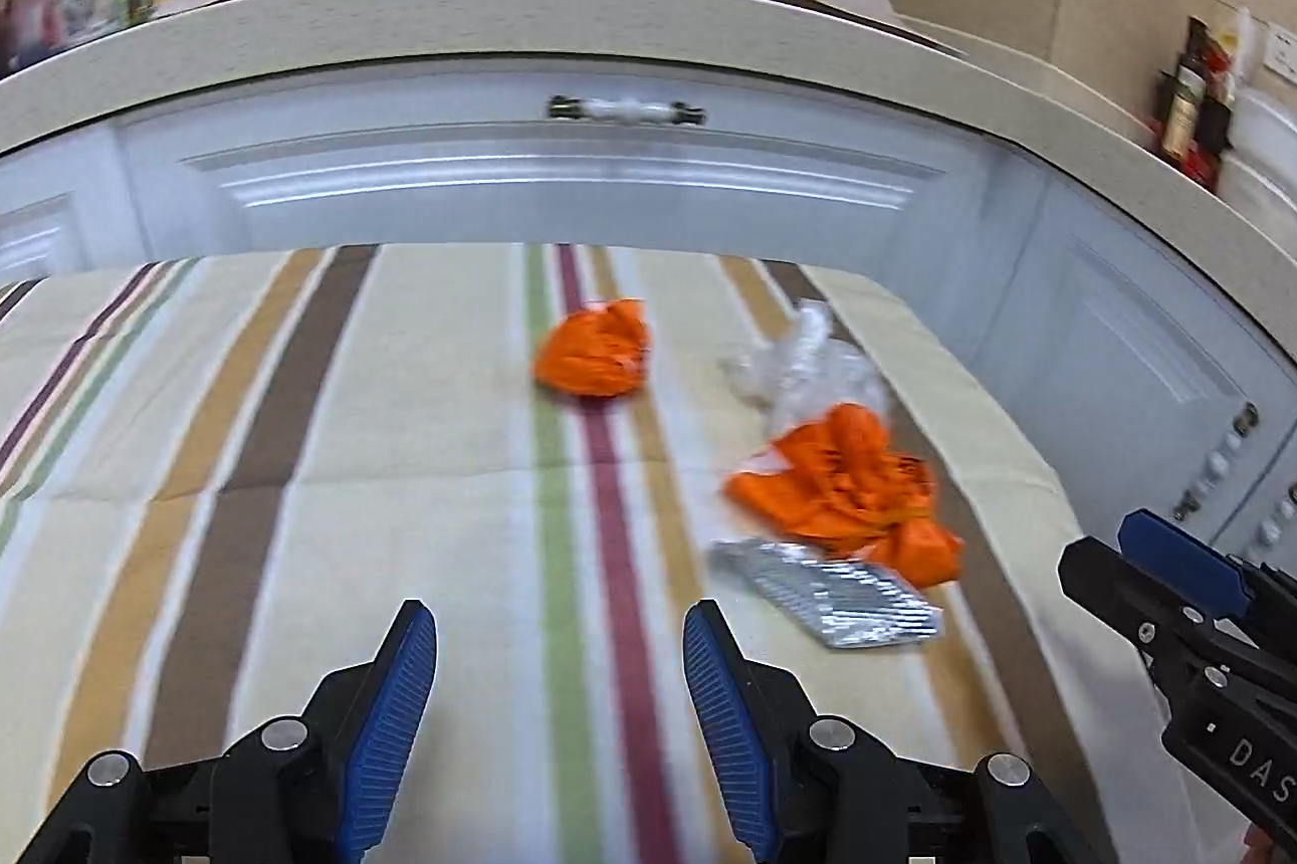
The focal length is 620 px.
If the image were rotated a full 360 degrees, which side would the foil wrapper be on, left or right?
Right.

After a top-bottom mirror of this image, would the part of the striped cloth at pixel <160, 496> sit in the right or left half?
Left.

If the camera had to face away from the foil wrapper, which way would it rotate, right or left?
Left.

